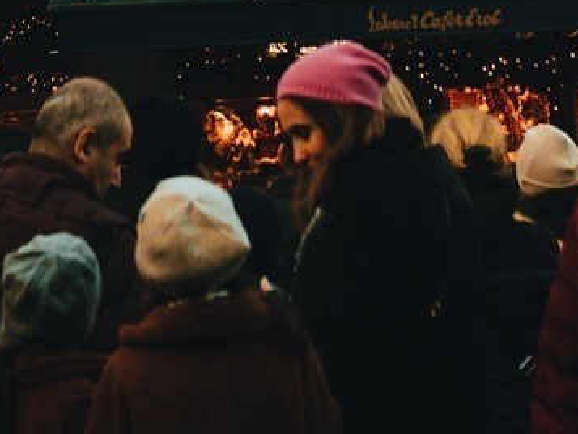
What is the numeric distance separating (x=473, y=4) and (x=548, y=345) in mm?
7394

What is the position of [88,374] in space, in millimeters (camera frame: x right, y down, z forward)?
(-497, 391, 4287)

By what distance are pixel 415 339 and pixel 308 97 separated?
692mm

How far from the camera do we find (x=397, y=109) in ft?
15.0

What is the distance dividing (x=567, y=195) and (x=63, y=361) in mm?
2424

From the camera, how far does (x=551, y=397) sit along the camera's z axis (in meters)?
3.36

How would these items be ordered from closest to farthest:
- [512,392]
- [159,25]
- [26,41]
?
1. [512,392]
2. [159,25]
3. [26,41]

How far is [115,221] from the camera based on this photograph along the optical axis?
4.86m

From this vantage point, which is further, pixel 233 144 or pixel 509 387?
pixel 233 144

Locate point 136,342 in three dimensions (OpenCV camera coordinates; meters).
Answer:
(-0.36, 0.30, 4.11)

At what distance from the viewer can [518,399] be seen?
17.9 ft

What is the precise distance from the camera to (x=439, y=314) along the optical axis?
439 centimetres

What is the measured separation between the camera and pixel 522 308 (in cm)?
546

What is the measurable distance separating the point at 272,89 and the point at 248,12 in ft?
5.05

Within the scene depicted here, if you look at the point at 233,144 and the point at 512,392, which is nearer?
the point at 512,392

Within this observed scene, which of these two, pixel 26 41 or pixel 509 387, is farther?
pixel 26 41

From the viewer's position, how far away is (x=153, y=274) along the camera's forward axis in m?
4.13

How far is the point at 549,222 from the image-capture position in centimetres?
612

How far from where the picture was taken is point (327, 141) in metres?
4.54

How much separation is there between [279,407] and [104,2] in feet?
23.5

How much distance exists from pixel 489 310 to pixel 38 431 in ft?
5.72

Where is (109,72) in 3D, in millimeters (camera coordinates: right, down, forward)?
(-1276, -1029, 12288)

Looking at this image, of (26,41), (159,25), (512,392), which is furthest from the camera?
(26,41)
